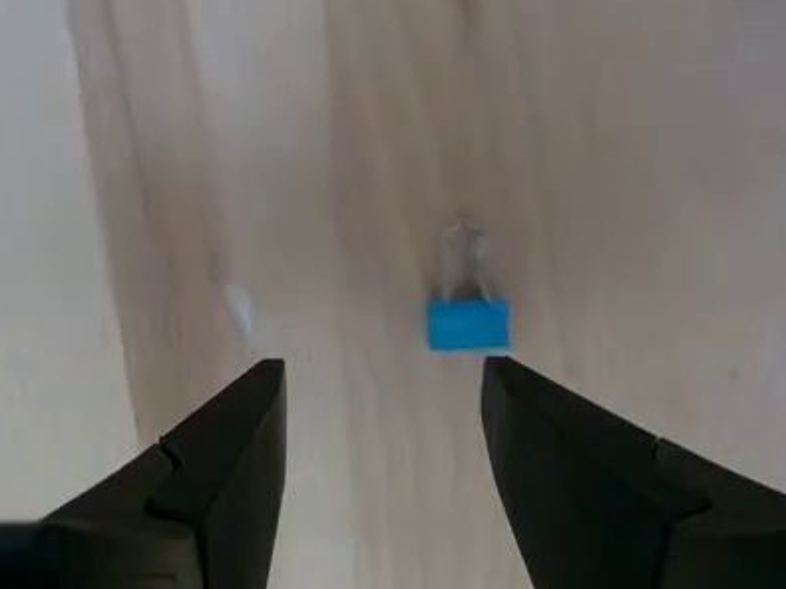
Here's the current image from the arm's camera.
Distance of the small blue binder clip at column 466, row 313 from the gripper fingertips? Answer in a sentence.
From the fingertips, the distance to the small blue binder clip at column 466, row 313 comes to 28 mm.

